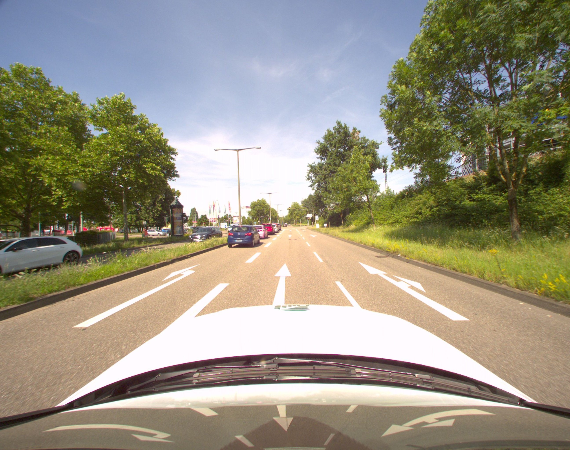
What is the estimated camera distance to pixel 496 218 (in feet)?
38.3

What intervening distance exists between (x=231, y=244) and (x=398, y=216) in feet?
54.0

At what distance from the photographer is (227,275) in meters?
6.31

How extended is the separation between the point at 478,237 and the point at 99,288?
520 inches

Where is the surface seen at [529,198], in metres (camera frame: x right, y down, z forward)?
(13.76, -1.45, 12.22)

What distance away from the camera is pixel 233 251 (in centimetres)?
1202

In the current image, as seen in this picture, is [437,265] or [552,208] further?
[552,208]

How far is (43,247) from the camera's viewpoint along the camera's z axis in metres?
8.70

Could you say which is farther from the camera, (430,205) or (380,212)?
(380,212)

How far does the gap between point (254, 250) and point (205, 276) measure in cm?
583

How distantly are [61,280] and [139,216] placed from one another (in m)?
75.8

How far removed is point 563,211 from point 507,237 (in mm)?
2555

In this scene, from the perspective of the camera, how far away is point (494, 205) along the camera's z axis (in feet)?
40.8

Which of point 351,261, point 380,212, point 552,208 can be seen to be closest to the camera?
point 351,261

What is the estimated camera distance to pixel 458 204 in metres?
15.1

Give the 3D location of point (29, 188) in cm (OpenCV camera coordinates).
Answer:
(-2402, -321, 1975)

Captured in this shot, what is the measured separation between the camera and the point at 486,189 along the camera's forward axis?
15.1 meters

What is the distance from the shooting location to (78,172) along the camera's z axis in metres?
16.0

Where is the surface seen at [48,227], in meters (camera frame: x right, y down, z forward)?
(-65.85, 1.17, 58.33)

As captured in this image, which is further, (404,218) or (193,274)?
(404,218)

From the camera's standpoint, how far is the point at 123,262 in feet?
22.8

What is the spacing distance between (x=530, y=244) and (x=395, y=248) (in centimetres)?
417

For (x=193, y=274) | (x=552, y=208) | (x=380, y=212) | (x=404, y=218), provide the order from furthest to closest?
1. (x=380, y=212)
2. (x=404, y=218)
3. (x=552, y=208)
4. (x=193, y=274)
